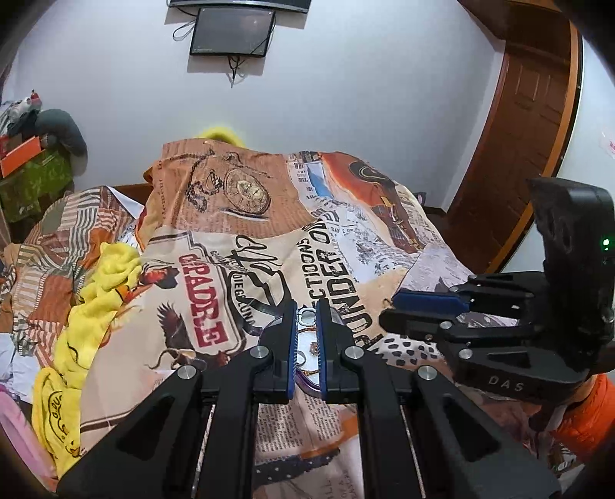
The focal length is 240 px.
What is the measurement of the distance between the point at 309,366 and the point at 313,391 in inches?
1.10

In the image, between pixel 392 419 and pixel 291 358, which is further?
pixel 291 358

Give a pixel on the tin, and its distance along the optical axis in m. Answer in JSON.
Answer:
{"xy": [305, 377], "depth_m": 0.206}

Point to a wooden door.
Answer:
[530, 127]

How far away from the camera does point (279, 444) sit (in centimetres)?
15.9

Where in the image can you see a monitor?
(232, 32)

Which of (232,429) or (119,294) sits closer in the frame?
(232,429)

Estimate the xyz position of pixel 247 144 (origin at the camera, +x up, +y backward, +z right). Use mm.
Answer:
(608, -1276, -359)

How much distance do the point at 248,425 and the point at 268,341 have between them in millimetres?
42

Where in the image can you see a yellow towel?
(92, 299)

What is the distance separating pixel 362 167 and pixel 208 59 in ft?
3.318

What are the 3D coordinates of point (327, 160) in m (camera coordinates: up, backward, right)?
(0.303, -0.781, 0.067)

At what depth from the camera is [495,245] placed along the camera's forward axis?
1.499 metres

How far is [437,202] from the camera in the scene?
2.082m

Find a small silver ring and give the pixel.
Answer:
(306, 317)

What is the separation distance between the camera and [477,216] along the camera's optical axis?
1.685m

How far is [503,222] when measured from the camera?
1421mm

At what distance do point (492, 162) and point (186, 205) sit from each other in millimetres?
2195

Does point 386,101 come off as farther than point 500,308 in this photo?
Yes

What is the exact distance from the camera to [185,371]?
6.5cm

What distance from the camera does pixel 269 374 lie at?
0.072m

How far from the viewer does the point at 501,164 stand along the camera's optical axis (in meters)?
1.382
